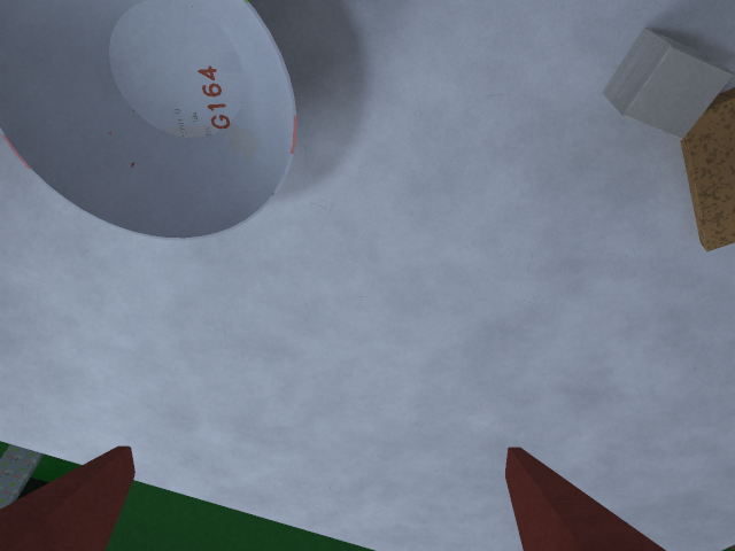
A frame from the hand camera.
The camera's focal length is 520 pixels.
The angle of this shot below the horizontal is 52°.
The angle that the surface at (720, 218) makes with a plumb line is 90°.
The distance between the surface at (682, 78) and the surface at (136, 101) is 288 mm.
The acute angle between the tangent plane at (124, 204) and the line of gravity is 28°.
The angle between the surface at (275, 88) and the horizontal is 56°.
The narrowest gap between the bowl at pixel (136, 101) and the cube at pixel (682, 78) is 160 mm.
